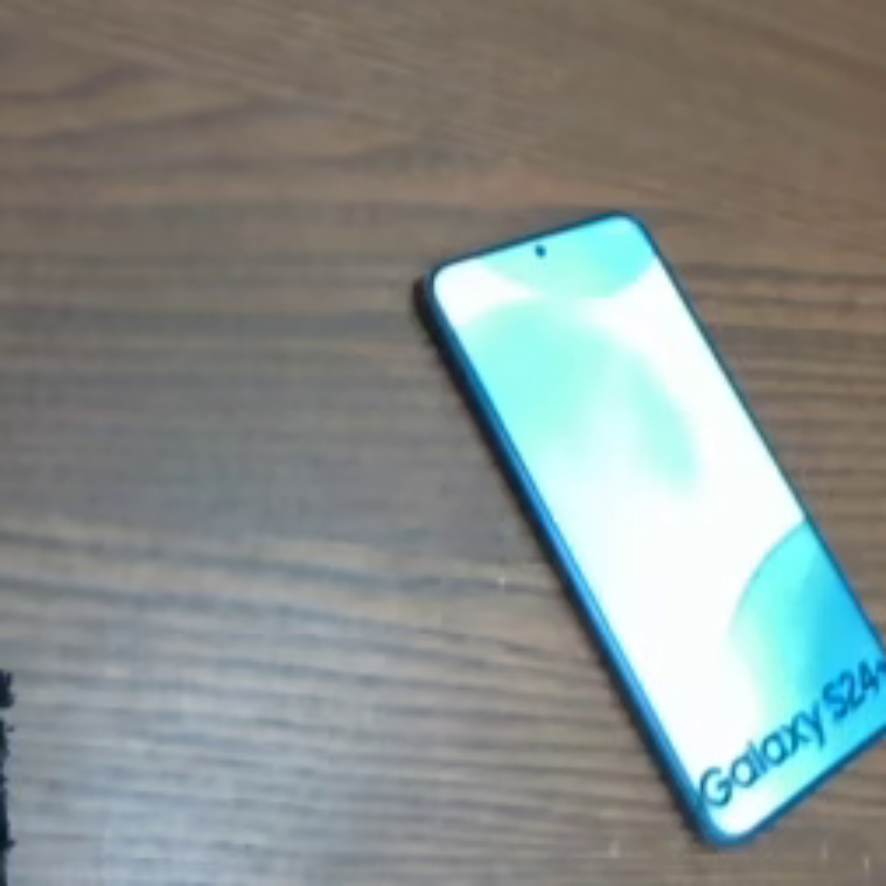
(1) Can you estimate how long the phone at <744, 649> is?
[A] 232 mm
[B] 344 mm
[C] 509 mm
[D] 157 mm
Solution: D
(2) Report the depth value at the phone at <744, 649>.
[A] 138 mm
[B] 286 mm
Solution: B
